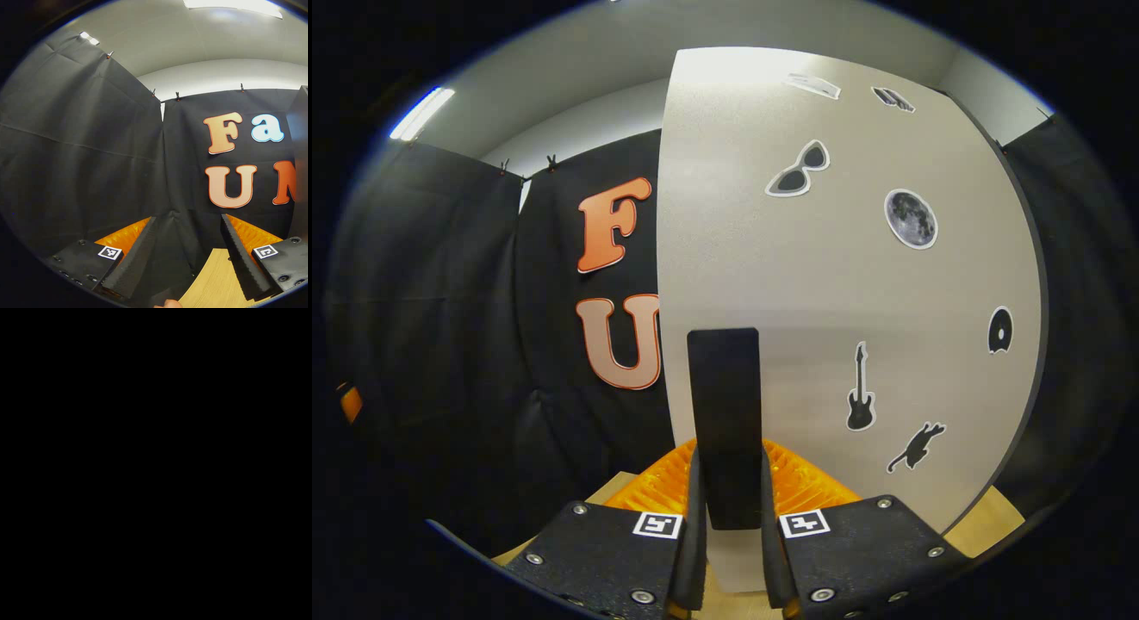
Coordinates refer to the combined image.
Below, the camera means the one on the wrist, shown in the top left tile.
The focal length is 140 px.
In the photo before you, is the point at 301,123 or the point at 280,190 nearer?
the point at 301,123

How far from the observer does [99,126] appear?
577mm

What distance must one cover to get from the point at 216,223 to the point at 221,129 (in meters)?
0.751

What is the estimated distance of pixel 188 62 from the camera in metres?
1.846

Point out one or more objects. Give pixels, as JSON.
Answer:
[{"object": "counter", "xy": [210, 283]}]

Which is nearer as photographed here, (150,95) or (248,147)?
(248,147)

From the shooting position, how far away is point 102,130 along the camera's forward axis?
59.0 centimetres

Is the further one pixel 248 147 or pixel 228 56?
pixel 228 56

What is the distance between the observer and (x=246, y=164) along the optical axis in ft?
2.278

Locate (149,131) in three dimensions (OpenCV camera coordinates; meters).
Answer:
(-0.037, -0.173, 0.913)

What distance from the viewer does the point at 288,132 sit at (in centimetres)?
55.8

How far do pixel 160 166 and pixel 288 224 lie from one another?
39.29 inches

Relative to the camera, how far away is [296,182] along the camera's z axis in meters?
0.395

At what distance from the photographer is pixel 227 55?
4.726 ft

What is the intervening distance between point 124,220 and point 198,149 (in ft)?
2.261

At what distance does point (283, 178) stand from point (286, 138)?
1.031 feet

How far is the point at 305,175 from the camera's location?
12.21 inches

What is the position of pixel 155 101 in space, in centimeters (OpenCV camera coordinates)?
(-1.1, -48.0, 104.4)
